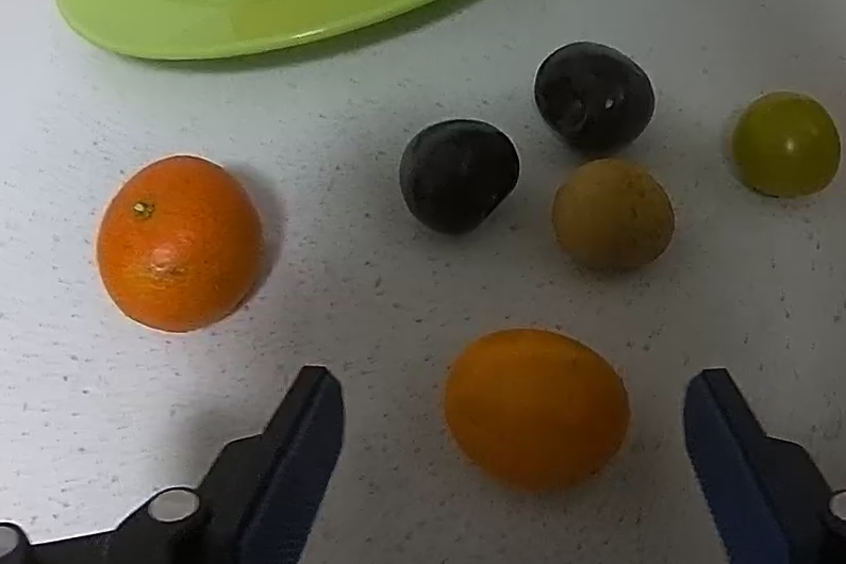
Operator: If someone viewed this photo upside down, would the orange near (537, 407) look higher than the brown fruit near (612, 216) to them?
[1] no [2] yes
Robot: [2]
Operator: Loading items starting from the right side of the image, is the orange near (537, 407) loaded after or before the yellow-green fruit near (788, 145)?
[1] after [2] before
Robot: [1]
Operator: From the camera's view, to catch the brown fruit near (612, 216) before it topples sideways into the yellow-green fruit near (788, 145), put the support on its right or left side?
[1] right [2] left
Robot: [1]
